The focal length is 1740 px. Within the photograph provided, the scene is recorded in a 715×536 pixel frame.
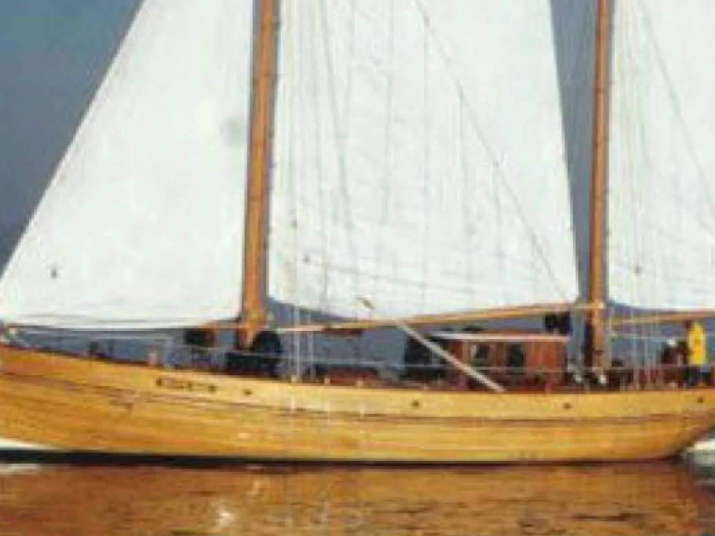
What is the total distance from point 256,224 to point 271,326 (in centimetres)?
232

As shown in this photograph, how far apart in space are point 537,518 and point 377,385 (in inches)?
264

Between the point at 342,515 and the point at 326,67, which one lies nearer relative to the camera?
the point at 342,515

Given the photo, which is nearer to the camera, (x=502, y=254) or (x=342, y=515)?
(x=342, y=515)

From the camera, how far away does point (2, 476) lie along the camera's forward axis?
35.5 m

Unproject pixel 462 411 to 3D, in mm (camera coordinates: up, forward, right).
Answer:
(-3195, 38895, 2349)

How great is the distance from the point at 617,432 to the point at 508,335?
355 cm

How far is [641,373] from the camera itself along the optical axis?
140 feet

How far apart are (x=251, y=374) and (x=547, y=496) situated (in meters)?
6.83

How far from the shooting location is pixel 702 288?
4476 centimetres

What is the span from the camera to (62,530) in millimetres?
29368

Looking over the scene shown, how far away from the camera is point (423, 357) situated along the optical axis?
133ft

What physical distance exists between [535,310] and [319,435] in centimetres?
666

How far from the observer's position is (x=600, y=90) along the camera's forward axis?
143 ft

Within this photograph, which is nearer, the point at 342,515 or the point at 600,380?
the point at 342,515

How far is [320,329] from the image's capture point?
129 ft

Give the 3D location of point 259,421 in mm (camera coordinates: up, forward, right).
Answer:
(-3302, 37360, -2100)

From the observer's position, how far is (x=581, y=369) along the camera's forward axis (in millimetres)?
41199

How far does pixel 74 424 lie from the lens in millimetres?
36860

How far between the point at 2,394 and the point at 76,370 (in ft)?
5.93

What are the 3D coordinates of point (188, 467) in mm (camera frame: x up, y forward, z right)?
(-4290, 37441, -3634)
